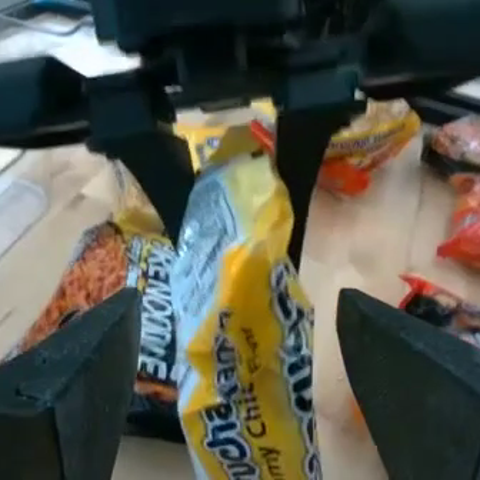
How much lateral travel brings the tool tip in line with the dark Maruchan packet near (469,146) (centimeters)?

right by 25.8

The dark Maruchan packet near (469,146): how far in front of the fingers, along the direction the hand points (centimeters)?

36.1

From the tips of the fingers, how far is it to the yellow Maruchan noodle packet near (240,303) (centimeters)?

0.1

